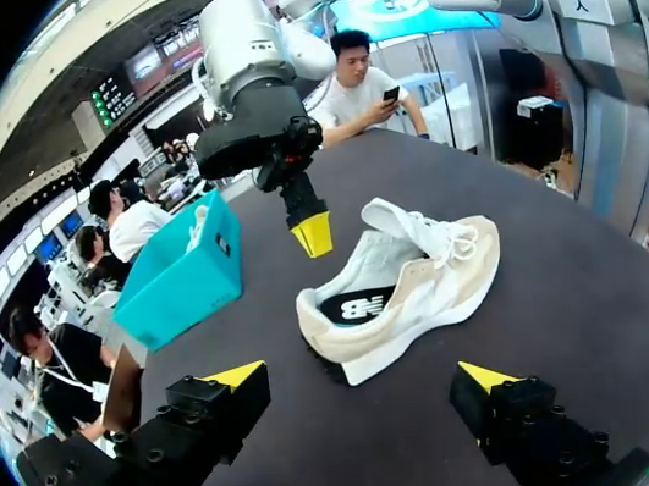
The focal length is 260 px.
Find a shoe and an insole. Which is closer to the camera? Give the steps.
Shoe: pixel (417, 275), depth ≈ 24.1 cm
Insole: pixel (355, 308), depth ≈ 27.0 cm
Compare the depths: 24.1 < 27.0
Closer to the camera: shoe
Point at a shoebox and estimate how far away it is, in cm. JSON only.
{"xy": [175, 287], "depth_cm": 39.6}
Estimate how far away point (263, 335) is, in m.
0.386
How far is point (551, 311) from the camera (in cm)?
26.0
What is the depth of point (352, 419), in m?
0.256
